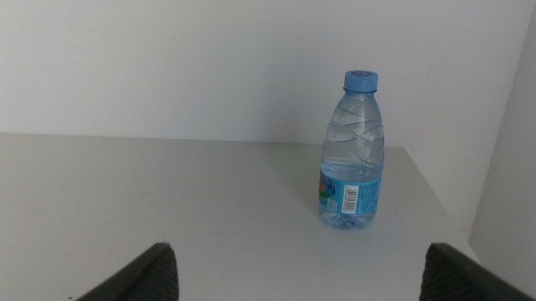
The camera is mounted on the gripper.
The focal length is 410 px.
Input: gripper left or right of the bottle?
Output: left
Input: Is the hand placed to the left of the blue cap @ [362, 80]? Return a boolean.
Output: true
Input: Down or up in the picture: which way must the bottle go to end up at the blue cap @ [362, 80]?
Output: up
